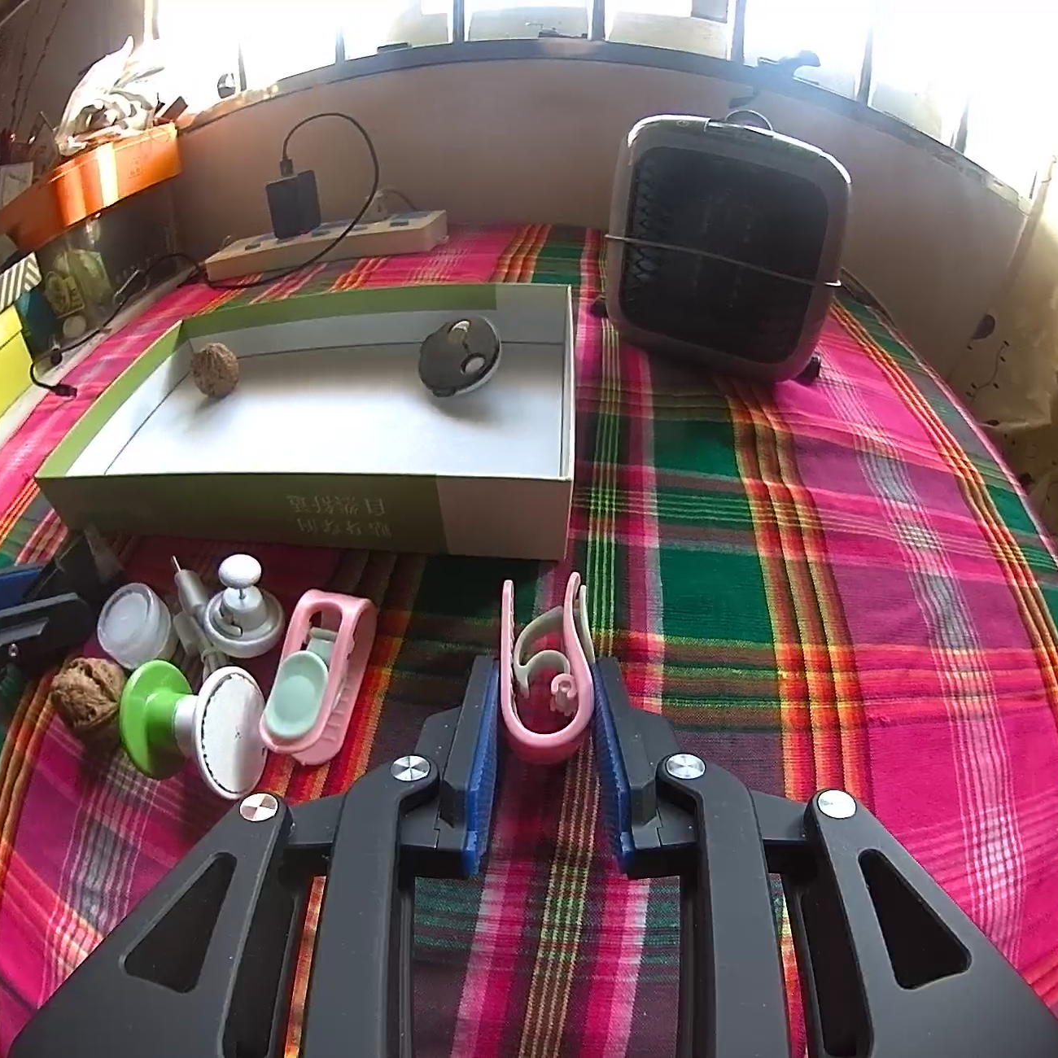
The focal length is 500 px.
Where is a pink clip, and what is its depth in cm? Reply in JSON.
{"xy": [573, 684], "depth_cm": 11.2}
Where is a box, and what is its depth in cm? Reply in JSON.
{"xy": [329, 446], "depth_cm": 19.7}
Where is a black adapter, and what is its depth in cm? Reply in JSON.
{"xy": [292, 196], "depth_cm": 35.1}
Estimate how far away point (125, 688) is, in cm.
9.1
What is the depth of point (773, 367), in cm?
22.2
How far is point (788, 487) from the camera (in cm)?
18.7
